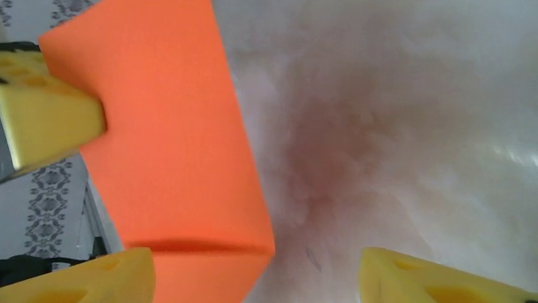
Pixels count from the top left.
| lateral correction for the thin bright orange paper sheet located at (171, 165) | Left |
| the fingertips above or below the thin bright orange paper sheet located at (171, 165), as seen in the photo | Below |
